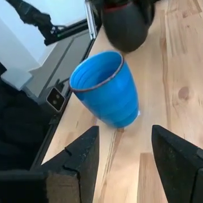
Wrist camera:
Relative to the jaws, the side-to-side position of the blue mug @ (106, 90) is 1.3 centimetres left.
The approach-axis offset between the TCP and the blue mug @ (106, 90) is 13.0 centimetres.
